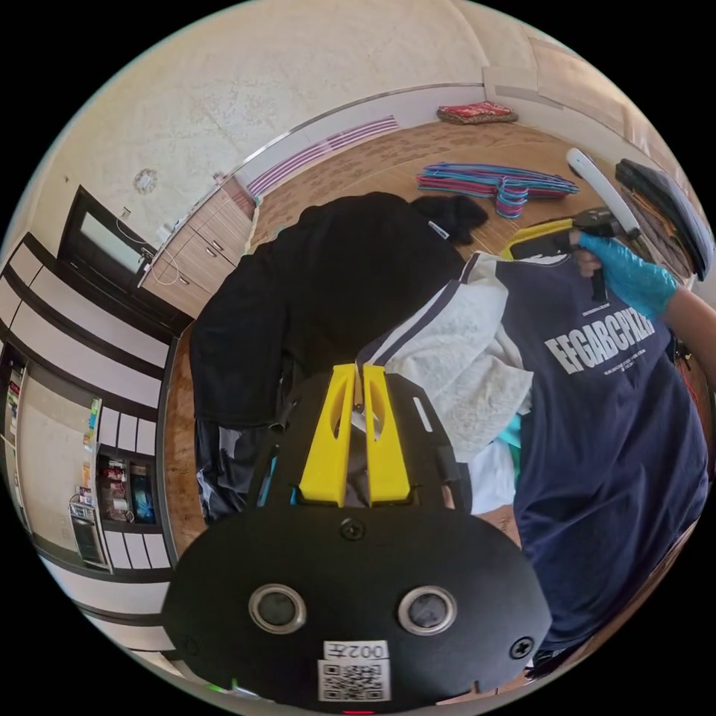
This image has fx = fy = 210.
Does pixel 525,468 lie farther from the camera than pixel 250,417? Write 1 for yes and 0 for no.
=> 0
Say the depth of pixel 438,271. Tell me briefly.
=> It's about 28.7 cm away.
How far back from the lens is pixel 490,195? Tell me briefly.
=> 40.8 cm or so.
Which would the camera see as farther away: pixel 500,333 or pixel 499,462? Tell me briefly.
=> Looks like pixel 500,333.
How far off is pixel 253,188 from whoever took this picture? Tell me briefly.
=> Depth: 125.9 cm.
